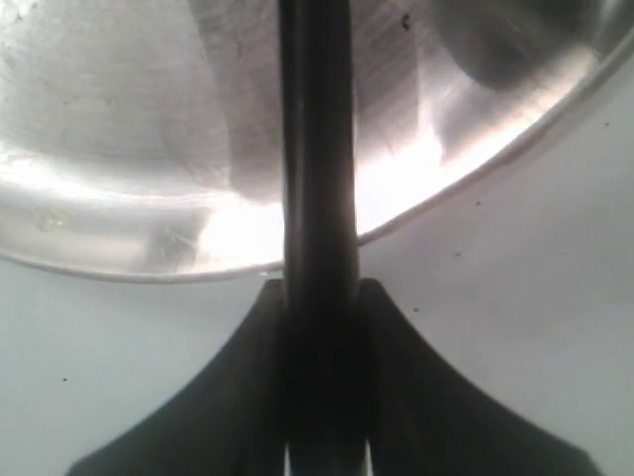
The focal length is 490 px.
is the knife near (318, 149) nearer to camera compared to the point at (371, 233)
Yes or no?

yes

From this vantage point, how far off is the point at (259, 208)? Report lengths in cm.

14.6

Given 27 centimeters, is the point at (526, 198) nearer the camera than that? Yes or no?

yes

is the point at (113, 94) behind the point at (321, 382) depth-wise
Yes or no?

yes

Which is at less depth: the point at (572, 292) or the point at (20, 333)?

point at (572, 292)

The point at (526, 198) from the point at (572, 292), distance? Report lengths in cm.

3.2

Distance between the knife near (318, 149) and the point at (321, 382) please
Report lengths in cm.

5.0

